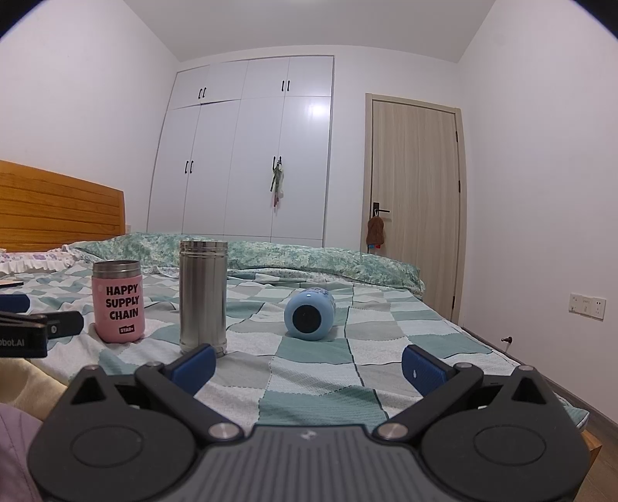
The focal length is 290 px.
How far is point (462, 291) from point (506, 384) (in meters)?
2.553

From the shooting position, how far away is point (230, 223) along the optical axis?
2409 millimetres

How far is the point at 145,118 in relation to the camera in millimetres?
2118

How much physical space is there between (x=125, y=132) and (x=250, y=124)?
3.868 ft

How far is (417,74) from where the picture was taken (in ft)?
7.125

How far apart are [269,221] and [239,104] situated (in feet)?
4.058

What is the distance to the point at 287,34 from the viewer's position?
207.5 centimetres

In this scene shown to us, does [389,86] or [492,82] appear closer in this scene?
[492,82]

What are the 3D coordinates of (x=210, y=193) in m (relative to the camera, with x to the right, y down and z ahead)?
(-0.918, -0.776, 2.410)

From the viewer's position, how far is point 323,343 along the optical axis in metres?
0.429

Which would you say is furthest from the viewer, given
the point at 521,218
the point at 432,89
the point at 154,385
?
the point at 432,89

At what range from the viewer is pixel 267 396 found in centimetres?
24.4

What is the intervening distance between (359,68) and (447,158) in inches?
48.21

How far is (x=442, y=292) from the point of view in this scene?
2.302 m

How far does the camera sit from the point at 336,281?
1105mm

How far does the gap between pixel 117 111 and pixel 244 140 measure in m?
1.240

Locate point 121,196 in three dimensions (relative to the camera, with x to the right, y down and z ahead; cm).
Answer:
(-163.2, -70.9, 199.8)

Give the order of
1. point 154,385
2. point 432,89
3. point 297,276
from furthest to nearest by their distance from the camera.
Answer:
1. point 432,89
2. point 297,276
3. point 154,385

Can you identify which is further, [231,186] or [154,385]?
[231,186]

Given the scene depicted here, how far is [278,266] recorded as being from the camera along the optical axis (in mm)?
1155

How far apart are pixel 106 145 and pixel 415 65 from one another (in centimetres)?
296.1

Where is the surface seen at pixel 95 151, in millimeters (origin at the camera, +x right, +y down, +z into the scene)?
(-1702, -1008, 1608)

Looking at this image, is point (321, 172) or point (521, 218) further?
point (321, 172)
